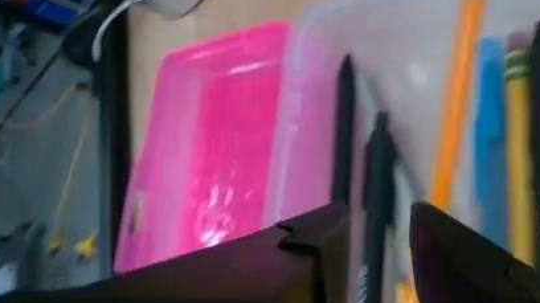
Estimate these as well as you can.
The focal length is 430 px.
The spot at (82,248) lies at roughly 2511 mm from the camera.
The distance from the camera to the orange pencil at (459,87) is 167 mm.
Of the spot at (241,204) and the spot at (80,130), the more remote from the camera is the spot at (80,130).
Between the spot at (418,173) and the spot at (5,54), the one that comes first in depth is the spot at (418,173).
